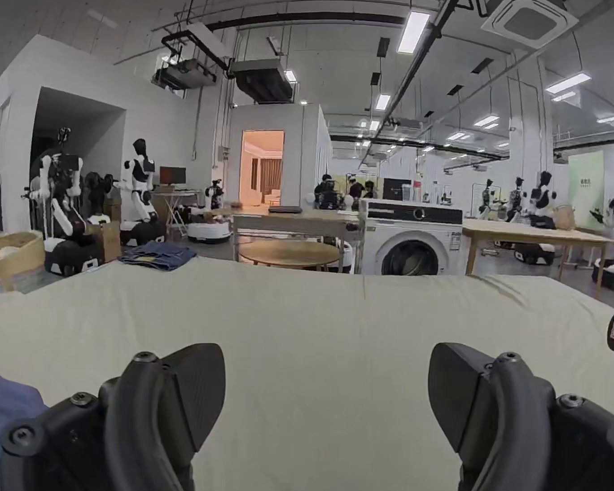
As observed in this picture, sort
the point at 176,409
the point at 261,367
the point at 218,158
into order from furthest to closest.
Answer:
the point at 218,158, the point at 261,367, the point at 176,409

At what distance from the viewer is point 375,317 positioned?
636 mm

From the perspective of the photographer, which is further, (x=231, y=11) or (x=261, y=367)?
(x=231, y=11)

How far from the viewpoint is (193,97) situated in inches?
208.39

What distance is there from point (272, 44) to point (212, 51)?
3.050 meters

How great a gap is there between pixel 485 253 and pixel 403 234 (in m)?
3.609

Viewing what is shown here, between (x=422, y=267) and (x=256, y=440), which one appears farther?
(x=422, y=267)

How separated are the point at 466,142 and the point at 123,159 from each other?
377.63 inches

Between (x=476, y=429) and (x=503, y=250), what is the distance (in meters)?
5.504

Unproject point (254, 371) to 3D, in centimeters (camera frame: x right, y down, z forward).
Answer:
(-9.3, 22.0, 41.0)

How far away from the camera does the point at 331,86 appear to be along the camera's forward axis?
7773 millimetres

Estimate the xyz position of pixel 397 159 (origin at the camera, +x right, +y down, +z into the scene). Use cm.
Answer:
(284.2, -271.6, 741.4)

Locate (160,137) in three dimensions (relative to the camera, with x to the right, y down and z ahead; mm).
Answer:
(-3215, -2286, 4664)

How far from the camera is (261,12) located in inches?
155.86

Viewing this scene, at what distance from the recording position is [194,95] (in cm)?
528.8

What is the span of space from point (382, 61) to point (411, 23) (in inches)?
190.50

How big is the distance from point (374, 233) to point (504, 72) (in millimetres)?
6561

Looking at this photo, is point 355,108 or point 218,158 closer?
point 218,158

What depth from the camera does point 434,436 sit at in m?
0.262

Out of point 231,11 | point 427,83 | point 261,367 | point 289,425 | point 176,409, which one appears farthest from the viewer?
point 427,83

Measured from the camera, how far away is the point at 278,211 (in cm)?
164.7

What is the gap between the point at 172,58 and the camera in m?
3.992

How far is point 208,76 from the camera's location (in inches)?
188.93
